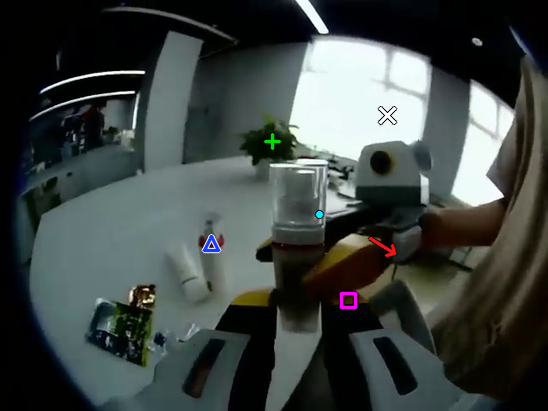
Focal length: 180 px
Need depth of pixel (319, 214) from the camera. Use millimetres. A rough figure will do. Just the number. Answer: 86
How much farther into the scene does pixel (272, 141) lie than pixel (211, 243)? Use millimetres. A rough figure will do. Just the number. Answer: 669
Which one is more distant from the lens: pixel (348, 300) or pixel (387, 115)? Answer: pixel (387, 115)
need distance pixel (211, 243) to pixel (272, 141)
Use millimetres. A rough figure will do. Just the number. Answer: 792
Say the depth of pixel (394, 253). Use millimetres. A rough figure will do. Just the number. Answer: 104
